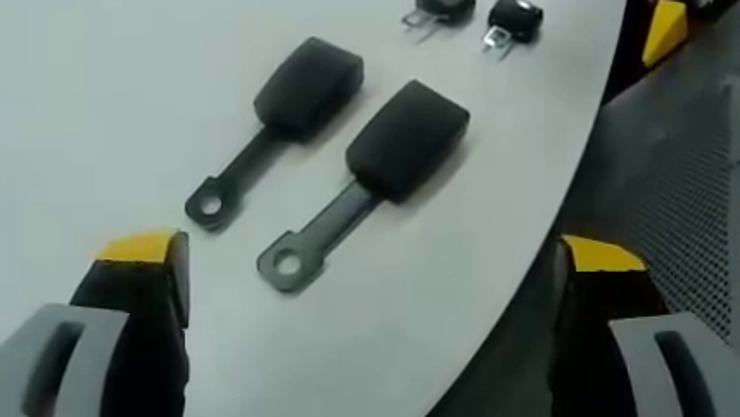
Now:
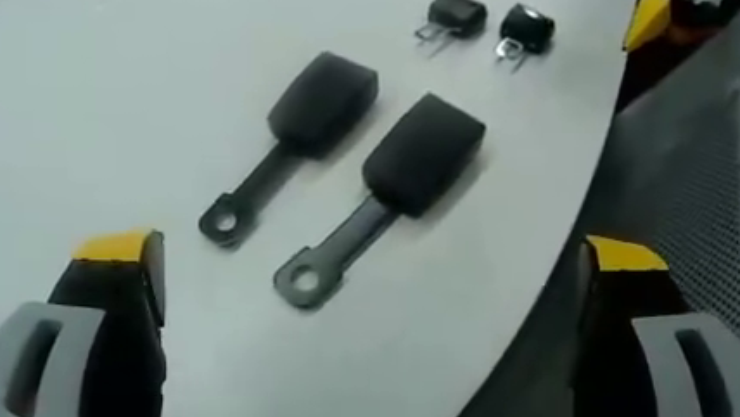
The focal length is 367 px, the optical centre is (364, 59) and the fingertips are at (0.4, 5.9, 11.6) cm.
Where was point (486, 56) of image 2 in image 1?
[474, 44]
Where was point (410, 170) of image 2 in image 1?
[393, 156]
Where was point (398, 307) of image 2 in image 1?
[379, 293]
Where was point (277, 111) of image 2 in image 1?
[263, 96]
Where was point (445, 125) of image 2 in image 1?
[429, 112]
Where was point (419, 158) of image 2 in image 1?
[402, 145]
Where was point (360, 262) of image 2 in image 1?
[342, 247]
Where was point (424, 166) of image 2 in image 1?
[407, 153]
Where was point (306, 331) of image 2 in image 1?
[288, 316]
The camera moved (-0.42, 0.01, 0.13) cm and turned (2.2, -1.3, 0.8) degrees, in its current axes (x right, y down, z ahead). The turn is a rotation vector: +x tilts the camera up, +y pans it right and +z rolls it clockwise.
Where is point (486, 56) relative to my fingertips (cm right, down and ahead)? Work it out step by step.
Match in image 1: (474, 44)
Lens distortion: small
Corrected for the turn = (474, 44) rotated by (-2.2, 1.3, -0.8) degrees = (483, 56)
Shift in x = 483 - 486 = -3 px, too small to triangulate
Depth ≈ 32.2 cm
Right of the camera ≈ 11.2 cm
Down from the camera ≈ -0.3 cm
From the fingertips = (right, down, depth) - fingertips = (11.2, -0.3, 32.2) - (0.4, 5.9, 11.6) = (10.8, -6.2, 20.6) cm
Is that point where the fingertips would close? no
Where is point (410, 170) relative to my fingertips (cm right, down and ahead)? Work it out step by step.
Match in image 1: (393, 156)
Lens distortion: small
Corrected for the turn = (393, 156) rotated by (-2.2, 1.3, -0.8) degrees = (403, 171)
Shift in x = 403 - 410 = -7 px, too small to triangulate
Depth ≈ 20.1 cm
Right of the camera ≈ 2.6 cm
Down from the camera ≈ 6.3 cm
From the fingertips = (right, down, depth) - fingertips = (2.6, 6.3, 20.1) - (0.4, 5.9, 11.6) = (2.2, 0.4, 8.5) cm
Is that point where the fingertips would close? no
